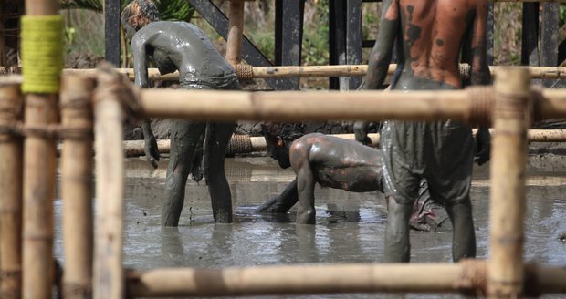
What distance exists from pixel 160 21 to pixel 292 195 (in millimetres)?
1821

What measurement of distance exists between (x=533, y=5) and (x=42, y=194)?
54.8 ft

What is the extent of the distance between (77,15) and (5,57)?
1139 cm

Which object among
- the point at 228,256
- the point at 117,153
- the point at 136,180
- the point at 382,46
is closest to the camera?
the point at 117,153

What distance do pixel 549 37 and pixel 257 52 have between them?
300cm

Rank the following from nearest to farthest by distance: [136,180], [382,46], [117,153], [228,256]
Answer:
[117,153]
[382,46]
[228,256]
[136,180]

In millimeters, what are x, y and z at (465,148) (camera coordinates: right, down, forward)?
(893, -7, 11186)

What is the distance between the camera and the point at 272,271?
26.8ft

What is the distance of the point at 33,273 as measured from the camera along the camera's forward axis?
828 cm

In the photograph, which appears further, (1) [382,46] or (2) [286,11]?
(2) [286,11]

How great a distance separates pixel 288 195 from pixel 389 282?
8415mm

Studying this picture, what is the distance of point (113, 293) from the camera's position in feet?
25.9

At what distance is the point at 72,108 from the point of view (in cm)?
824

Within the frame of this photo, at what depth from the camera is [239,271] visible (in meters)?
8.18

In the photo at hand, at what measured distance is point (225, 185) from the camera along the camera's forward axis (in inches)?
621

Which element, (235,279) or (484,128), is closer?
(235,279)

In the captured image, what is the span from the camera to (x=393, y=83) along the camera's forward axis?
11449mm

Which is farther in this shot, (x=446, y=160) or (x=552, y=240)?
(x=552, y=240)

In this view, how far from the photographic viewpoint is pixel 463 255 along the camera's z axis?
11356mm

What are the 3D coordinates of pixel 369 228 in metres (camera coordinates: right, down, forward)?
(0.59, 0.54, 15.53)

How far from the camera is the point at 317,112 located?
27.2 ft

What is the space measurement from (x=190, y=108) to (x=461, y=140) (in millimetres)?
3203

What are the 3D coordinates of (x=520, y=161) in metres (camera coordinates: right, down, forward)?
(0.86, 0.04, 8.21)
